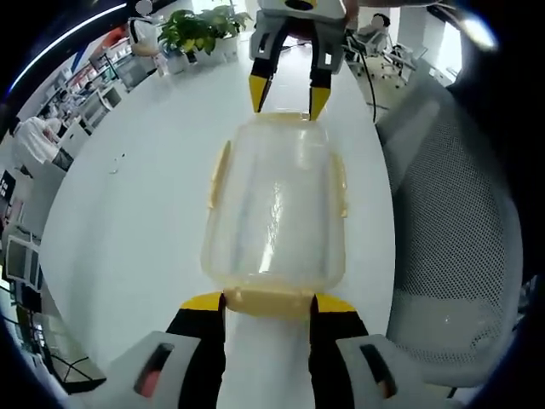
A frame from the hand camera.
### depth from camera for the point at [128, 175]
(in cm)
31.2

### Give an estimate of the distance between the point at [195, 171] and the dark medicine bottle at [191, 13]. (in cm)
not in frame

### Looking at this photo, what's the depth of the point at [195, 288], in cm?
20.2

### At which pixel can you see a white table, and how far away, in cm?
[136, 205], 27.0 centimetres

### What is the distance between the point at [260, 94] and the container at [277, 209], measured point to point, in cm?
13.3

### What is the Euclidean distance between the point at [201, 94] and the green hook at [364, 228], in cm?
not found

